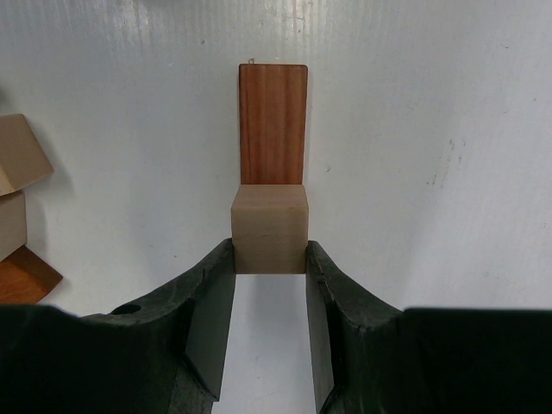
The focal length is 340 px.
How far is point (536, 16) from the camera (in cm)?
15.6
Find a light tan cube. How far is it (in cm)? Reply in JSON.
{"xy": [268, 231], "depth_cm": 13.2}
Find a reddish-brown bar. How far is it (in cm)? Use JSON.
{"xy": [273, 125], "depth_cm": 15.2}
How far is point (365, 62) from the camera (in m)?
0.158
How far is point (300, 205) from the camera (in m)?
0.132
